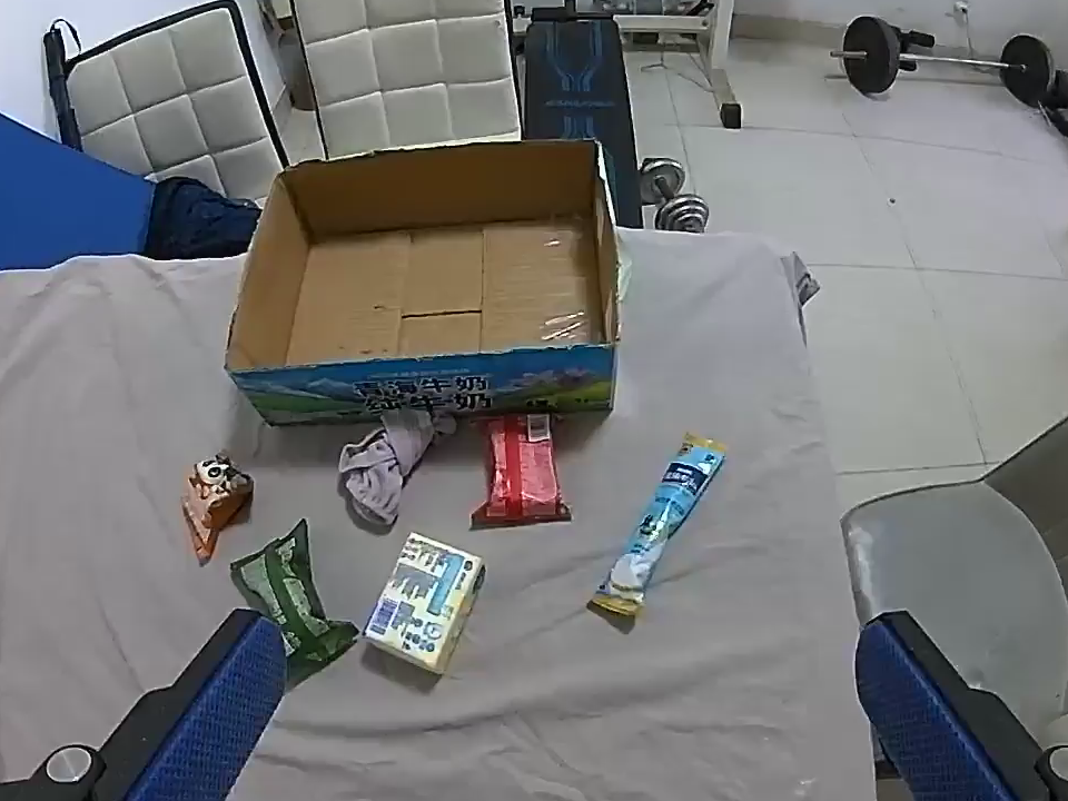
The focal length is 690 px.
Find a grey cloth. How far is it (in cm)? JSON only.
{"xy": [374, 464], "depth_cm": 53.8}
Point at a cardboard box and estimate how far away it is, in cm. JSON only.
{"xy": [442, 278], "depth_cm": 67.1}
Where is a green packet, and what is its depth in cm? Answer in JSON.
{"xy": [275, 580], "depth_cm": 48.0}
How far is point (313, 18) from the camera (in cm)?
98.7
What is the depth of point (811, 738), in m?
0.458
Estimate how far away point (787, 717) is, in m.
0.467
